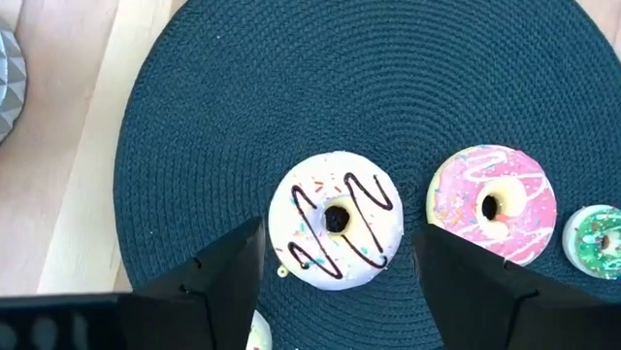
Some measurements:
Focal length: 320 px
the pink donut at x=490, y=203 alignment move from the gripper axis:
Right: 10.8cm, down: 3.2cm.
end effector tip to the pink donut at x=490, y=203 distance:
14.7cm.
